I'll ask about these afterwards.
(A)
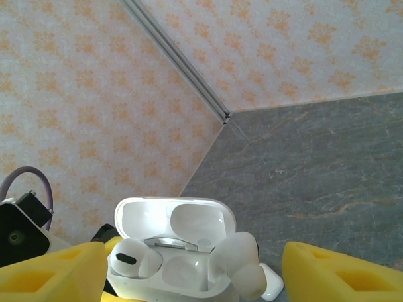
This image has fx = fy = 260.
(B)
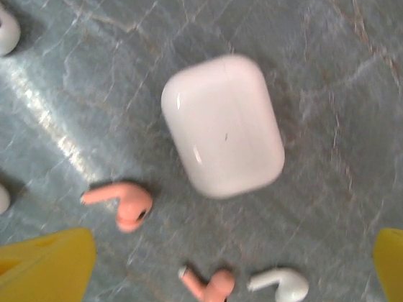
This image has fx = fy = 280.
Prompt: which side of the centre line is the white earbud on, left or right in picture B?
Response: right

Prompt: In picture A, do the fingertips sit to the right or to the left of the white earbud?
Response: right

